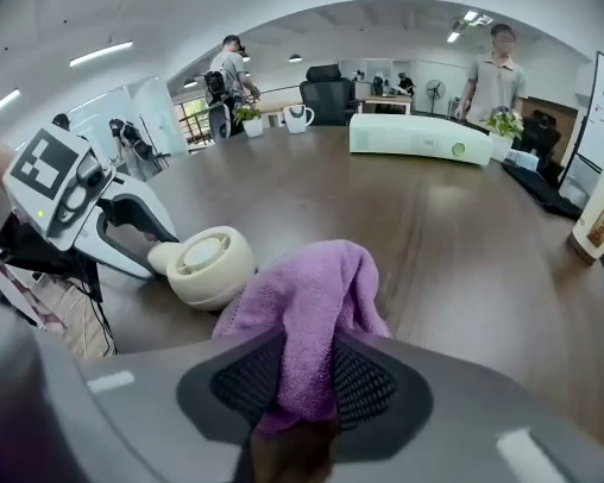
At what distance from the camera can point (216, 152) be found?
1.858ft

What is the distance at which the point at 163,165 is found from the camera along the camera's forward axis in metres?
3.837

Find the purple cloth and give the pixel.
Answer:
(313, 294)

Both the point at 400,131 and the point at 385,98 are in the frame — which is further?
the point at 385,98

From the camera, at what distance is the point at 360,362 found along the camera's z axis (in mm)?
71

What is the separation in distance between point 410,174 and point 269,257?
27.3 centimetres

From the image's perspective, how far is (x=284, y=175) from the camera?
0.323m

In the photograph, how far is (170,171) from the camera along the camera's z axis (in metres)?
0.531

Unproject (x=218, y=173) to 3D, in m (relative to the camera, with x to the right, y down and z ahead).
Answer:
(-0.205, -0.166, 0.403)

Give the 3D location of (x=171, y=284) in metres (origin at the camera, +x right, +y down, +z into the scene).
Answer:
(-0.107, 0.036, 0.129)

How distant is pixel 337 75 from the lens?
134.7 cm

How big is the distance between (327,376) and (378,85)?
169.82 inches

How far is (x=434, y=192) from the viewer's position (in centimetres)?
22.6

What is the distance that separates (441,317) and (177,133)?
5.845m

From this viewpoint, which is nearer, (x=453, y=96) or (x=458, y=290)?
(x=458, y=290)

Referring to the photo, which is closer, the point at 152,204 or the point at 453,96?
the point at 152,204

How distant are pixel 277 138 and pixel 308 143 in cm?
16.1

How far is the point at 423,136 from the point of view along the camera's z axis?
287 mm
